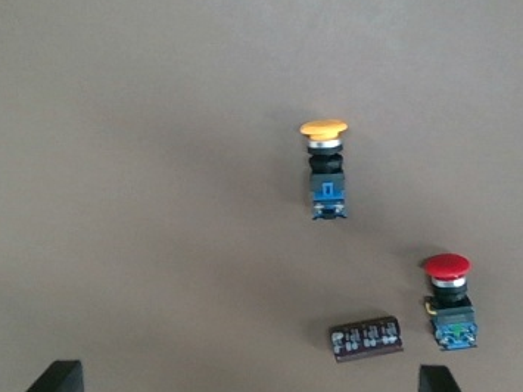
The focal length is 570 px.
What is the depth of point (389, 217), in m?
0.508
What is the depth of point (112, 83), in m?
0.501
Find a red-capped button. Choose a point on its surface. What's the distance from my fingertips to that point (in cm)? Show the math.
Where the fingertips would meet: pixel (256, 379), depth ≈ 16.4 cm
Red-capped button: pixel (448, 266), depth ≈ 49.2 cm
Forward = object depth - fingertip depth = 49.2 - 16.4 = 32.8 cm
Right of the fingertips ≈ 14.4 cm
Down from the fingertips ≈ 2.2 cm
Total distance = √(forward² + right² + down²) = √(32.8² + 14.4² + 2.2²) = 35.9 cm
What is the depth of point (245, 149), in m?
0.505
